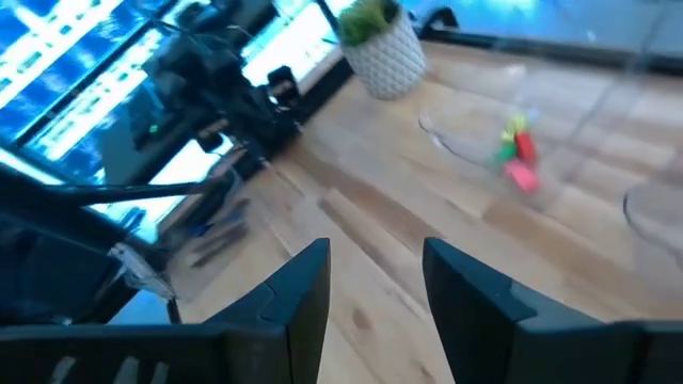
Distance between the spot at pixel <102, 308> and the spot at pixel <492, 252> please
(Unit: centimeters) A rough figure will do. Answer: 81
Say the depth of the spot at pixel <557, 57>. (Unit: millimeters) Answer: 529
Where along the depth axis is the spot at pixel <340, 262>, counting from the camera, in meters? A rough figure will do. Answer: 0.51
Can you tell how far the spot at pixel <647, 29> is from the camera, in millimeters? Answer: 472
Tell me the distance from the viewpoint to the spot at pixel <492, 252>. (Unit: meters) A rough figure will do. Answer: 0.41
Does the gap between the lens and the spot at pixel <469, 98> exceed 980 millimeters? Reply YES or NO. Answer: NO
